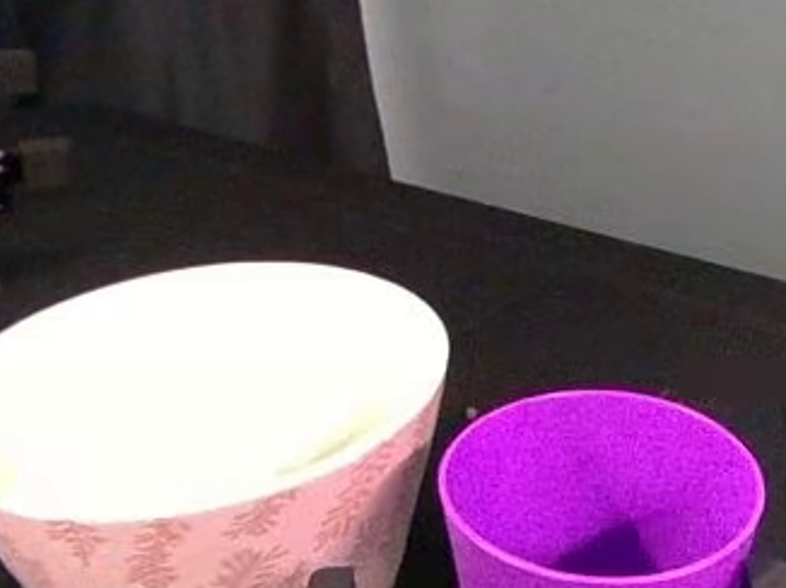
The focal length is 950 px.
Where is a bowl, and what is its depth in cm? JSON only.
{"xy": [174, 461], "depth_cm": 30.9}
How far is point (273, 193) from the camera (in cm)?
61.1
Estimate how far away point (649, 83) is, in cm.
81.4
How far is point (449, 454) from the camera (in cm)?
20.3
